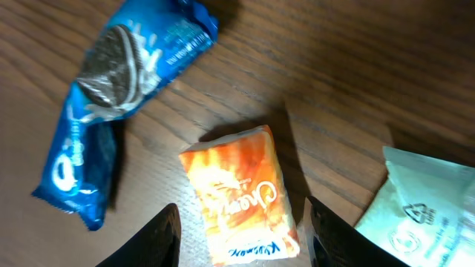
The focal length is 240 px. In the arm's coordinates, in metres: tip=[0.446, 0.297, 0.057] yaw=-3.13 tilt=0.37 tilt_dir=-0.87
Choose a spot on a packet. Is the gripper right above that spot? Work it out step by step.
Packet: pixel (231, 166)
Spot straight below the gripper: (250, 190)
Offset right in the image ≈ -0.011 m
Offset up in the image ≈ 0.012 m
Image right, in the arm's axes = (cos(yaw), sin(yaw)) = (cos(-3.13), sin(-3.13)) = (-1.000, -0.012)
Image up, in the arm's axes = (-sin(yaw), cos(yaw)) = (0.012, -1.000)
Move = offset right × image right + offset up × image up = -0.011 × (-1.000, -0.012) + 0.012 × (0.012, -1.000) = (0.011, -0.012) m
Target = tip + move = (0.446, 0.297) + (0.011, -0.012) = (0.457, 0.285) m
Distance to move = √(0.011² + (-0.012)²) = 0.016 m
Lined up (within 0.02 m)? 0.016 < 0.02, so yes
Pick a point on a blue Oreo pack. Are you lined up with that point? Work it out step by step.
Blue Oreo pack: pixel (159, 33)
Spot straight below the gripper: (250, 190)
Offset right in the image ≈ -0.048 m
Offset up in the image ≈ 0.082 m
Image right, in the arm's axes = (cos(yaw), sin(yaw)) = (cos(-3.13), sin(-3.13)) = (-1.000, -0.012)
Image up, in the arm's axes = (-sin(yaw), cos(yaw)) = (0.012, -1.000)
Move = offset right × image right + offset up × image up = -0.048 × (-1.000, -0.012) + 0.082 × (0.012, -1.000) = (0.049, -0.081) m
Target = tip + move = (0.446, 0.297) + (0.049, -0.081) = (0.495, 0.216) m
Distance to move = √(0.049² + (-0.081)²) = 0.095 m
Lined up (within 0.02 m)? 0.095 ≥ 0.02, so no
